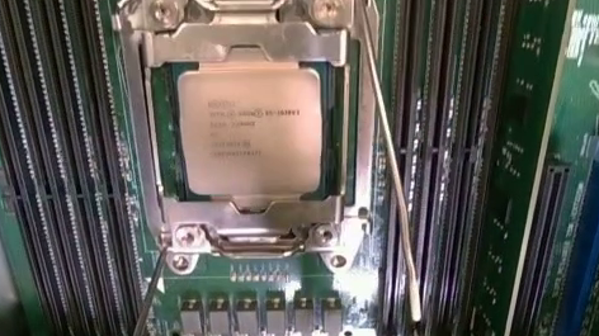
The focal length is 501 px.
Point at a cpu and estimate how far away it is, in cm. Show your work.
Position in the image: (250, 128)
Opposite edges: (180, 134), (322, 128)
Size in the image = √((322 − 180)² + (134 − 128)²) = 142 px
Actual size ≈ 4.4 cm
Depth = focal length × actual size / size in the image = 501 × 4.4 / 142 = 15.5 cm
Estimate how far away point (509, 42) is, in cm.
14.4
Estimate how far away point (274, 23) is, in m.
0.14
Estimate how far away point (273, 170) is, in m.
0.16
